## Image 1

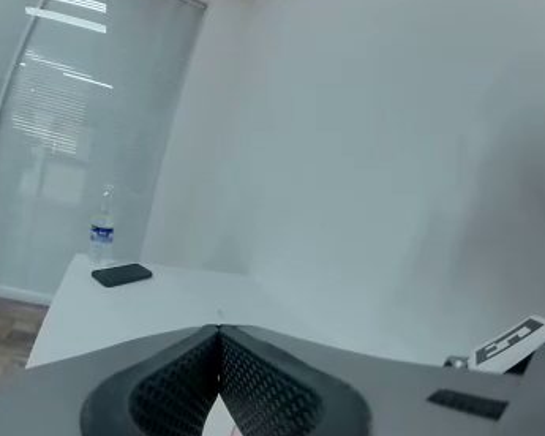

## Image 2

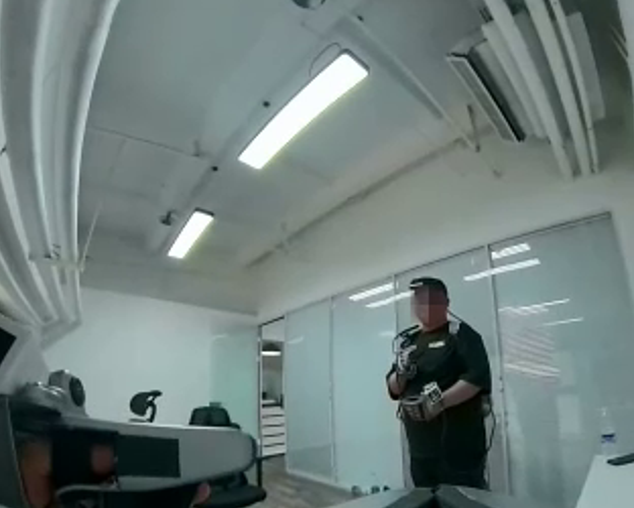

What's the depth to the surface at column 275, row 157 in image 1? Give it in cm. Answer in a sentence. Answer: The distance between the camera and the surface at column 275, row 157 in image 1 comes out to 94.0 cm.
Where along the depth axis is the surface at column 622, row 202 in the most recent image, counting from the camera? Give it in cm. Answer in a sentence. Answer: The surface at column 622, row 202 in the most recent image appears at a camera distance of 158.5 cm.
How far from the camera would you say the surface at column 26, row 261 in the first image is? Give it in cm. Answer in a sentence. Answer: The camera is separated from the surface at column 26, row 261 in the first image by 100.2 cm.
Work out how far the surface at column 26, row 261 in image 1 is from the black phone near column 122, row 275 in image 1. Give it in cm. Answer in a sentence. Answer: Measured point to point, the surface at column 26, row 261 in image 1 and the black phone near column 122, row 275 in image 1 are 128.7 cm apart.
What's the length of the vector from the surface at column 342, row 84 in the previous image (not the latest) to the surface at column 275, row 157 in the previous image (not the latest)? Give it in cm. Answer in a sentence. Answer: The real-world distance between the surface at column 342, row 84 in the previous image (not the latest) and the surface at column 275, row 157 in the previous image (not the latest) is approximately 36.4 cm.
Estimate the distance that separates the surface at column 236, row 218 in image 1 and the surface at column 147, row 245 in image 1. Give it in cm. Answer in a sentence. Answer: From the surface at column 236, row 218 in image 1 to the surface at column 147, row 245 in image 1 it is 76.3 cm.
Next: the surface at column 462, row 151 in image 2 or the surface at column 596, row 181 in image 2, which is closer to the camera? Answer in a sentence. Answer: Looking at the surface at column 462, row 151 in image 2 and the surface at column 596, row 181 in image 2, what sits nearer the lens is the surface at column 596, row 181 in image 2.
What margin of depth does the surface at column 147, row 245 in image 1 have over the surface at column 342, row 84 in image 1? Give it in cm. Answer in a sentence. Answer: Along the optical axis, the surface at column 147, row 245 in image 1 is offset behind the surface at column 342, row 84 in image 1 by 71.6 cm.
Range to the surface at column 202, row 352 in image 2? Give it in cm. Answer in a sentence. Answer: In camera coordinates, the surface at column 202, row 352 in image 2 has a depth of 497.7 cm.
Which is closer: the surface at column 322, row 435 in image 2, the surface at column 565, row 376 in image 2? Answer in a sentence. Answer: Measured from the camera, the closer of the surface at column 322, row 435 in image 2 and the surface at column 565, row 376 in image 2 is the surface at column 565, row 376 in image 2.
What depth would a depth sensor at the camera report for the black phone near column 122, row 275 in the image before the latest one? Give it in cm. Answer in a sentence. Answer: The black phone near column 122, row 275 in the image before the latest one appears at a camera distance of 50.2 cm.
